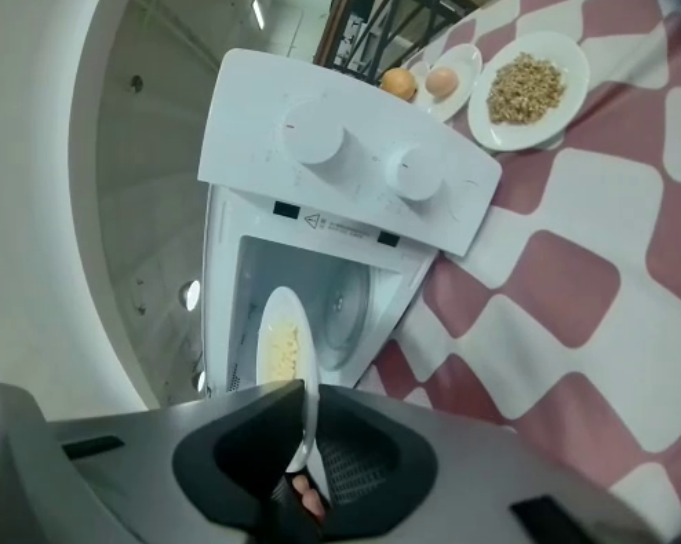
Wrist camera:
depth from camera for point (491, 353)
17.6 centimeters.

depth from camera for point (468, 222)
19.0 centimeters.

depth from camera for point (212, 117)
10.5 centimeters.

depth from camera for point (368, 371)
35.6 centimeters.

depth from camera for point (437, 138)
14.6 centimeters.

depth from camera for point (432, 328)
25.8 centimeters.

